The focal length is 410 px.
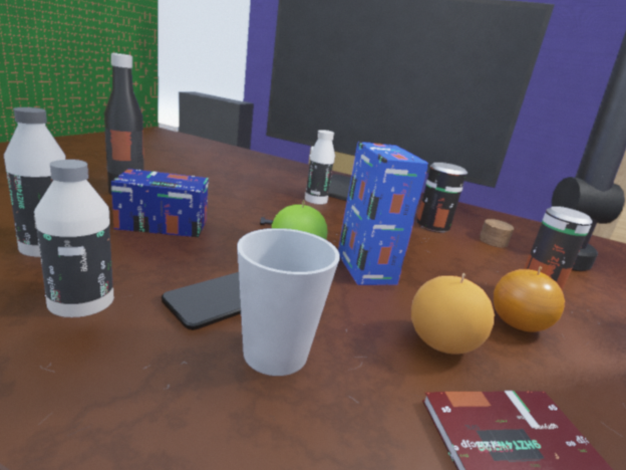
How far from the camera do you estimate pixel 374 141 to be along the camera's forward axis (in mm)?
899

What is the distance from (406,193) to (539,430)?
28.2 cm

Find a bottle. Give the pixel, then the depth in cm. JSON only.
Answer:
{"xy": [320, 169], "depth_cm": 81.3}

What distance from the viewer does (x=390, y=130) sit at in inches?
34.55

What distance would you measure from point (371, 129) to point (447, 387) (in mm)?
626

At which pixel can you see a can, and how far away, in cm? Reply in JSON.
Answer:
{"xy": [440, 197], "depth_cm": 75.3}

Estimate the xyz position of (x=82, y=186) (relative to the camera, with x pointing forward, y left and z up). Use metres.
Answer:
(0.383, 0.215, 0.045)

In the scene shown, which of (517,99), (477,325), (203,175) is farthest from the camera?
(203,175)

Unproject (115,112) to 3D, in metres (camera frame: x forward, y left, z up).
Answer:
(0.669, 0.321, 0.198)

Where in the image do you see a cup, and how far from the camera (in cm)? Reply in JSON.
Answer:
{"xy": [282, 295], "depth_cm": 32.9}

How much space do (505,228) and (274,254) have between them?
1.715ft

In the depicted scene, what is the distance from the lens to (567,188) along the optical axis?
694 millimetres

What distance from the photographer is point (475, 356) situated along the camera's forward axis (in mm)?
444

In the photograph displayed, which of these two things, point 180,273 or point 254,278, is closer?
point 254,278

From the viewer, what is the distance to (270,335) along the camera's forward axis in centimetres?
35.2

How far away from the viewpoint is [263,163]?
42.74 inches

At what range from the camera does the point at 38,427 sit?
11.61 inches

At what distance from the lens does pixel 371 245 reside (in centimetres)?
53.0

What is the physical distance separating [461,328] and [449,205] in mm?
402

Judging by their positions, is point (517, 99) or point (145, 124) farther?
point (145, 124)
